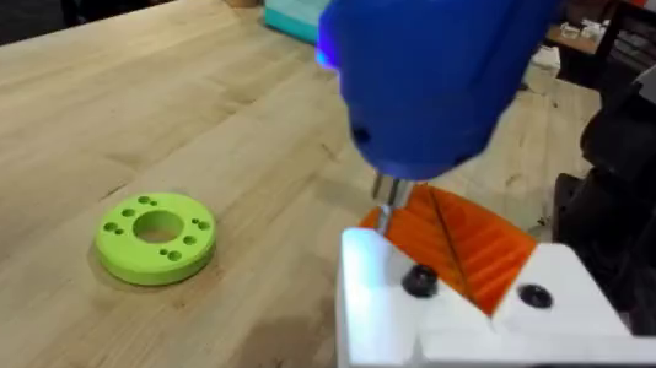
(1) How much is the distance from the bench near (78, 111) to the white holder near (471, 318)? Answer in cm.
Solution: 49
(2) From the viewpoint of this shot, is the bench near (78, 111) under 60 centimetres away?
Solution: yes
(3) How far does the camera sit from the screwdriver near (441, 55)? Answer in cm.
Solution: 9
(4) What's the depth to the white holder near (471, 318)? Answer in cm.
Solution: 9
